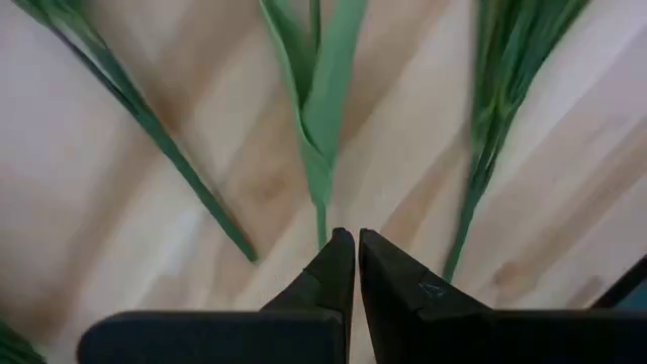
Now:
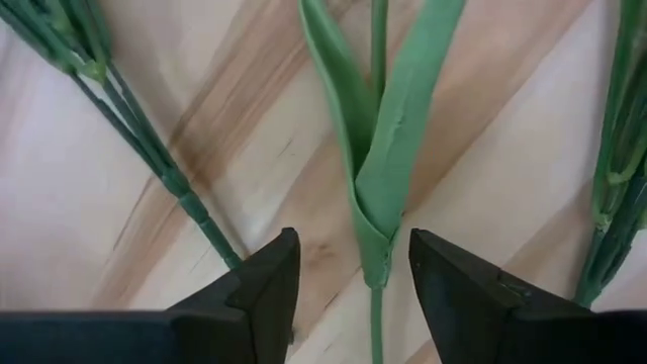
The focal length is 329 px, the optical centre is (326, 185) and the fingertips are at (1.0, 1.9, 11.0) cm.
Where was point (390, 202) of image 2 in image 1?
[328, 132]
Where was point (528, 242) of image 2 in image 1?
[430, 167]
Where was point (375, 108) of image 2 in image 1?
[314, 58]
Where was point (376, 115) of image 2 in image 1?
[315, 64]
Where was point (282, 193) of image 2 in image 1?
[242, 135]
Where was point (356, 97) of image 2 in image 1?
[300, 52]
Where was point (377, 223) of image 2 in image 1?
[319, 149]
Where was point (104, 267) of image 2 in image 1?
[82, 206]
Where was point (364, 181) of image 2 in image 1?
[308, 116]
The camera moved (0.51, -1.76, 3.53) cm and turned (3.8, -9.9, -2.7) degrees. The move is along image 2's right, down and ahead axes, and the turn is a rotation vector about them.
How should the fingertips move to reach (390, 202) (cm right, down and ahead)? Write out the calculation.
In image 1: (328, 132)
Lens distortion: small
Without the rotation = (328, 132) rotated by (-3.8, 9.9, 2.7) degrees = (387, 155)
Shift in y = 155 − 202 = -47 px
Pixels from centre = 155 − 185 = -30 px
Depth = (focal length × move down − pixels from centre × move ahead) ÷ shift = (329 × (-1.76) − (-30) × 3.53) ÷ (-47) = (-579.04 − (-105.9)) ÷ (-47) = -473.14 ÷ (-47) = 10.1 cm
Right of the camera = (x − centre x) × depth ÷ focal length = (390 − 326) × 10.1 ÷ 329 = 2.0 cm
Down from the camera = (y − centre y) × depth ÷ focal length = (202 − 185) × 10.1 ÷ 329 = 0.5 cm
Offset = (right, down, depth) − fingertips = (2.0, 0.5, 10.1) − (1.0, 1.9, 11.0) = (1.0, -1.4, -0.9) cm
Is that point where the fingertips would close? maybe
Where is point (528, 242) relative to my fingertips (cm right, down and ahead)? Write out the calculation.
In image 1: (430, 167)
Lens distortion: small
Without the rotation = (430, 167) rotated by (-3.8, 9.9, 2.7) degrees = (497, 195)
Shift in y = 195 − 242 = -47 px
Pixels from centre = 195 − 185 = 10 px
Depth = (focal length × move down − pixels from centre × move ahead) ÷ shift = (329 × (-1.76) − 10 × 3.53) ÷ (-47) = (-579.04 − 35.3) ÷ (-47) = -614.34 ÷ (-47) = 13.1 cm
Right of the camera = (x − centre x) × depth ÷ focal length = (528 − 326) × 13.1 ÷ 329 = 8.0 cm
Down from the camera = (y − centre y) × depth ÷ focal length = (242 − 185) × 13.1 ÷ 329 = 2.3 cm
Offset = (right, down, depth) − fingertips = (8.0, 2.3, 13.1) − (1.0, 1.9, 11.0) = (7.0, 0.4, 2.1) cm
Is that point where the fingertips would close? no
